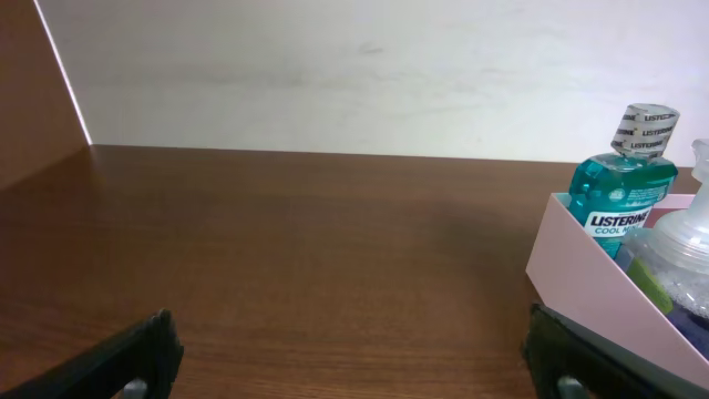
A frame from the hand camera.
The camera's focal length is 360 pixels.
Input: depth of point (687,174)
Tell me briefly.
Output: Around 22.1 inches.
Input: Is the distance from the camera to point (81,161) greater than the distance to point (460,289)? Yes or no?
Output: yes
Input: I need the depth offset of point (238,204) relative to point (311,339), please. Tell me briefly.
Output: 7.2 inches behind.
